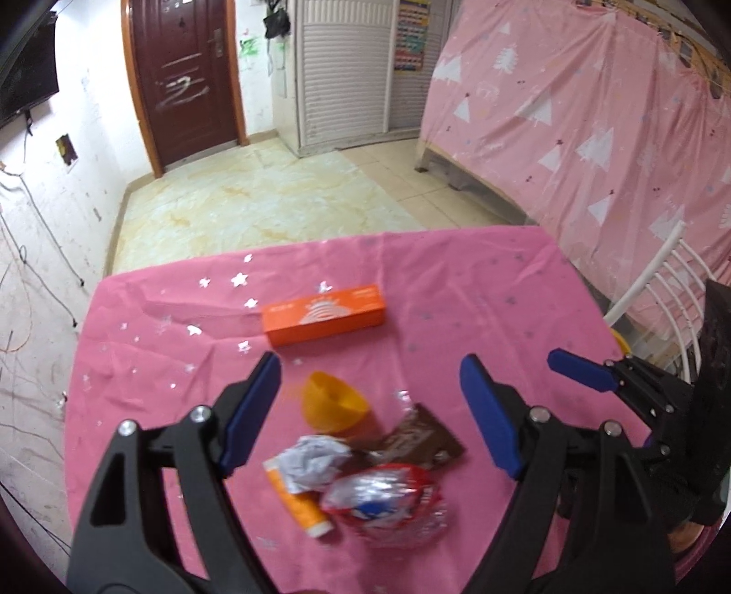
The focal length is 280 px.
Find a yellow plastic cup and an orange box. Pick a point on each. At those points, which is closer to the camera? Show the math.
Yellow plastic cup: pixel (333, 407), depth ≈ 14.9 cm
Orange box: pixel (336, 312), depth ≈ 20.2 cm
Comparison: 14.9 < 20.2
Closer to the camera: yellow plastic cup
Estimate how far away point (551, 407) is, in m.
0.18
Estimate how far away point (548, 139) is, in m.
1.04
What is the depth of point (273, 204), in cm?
156.3
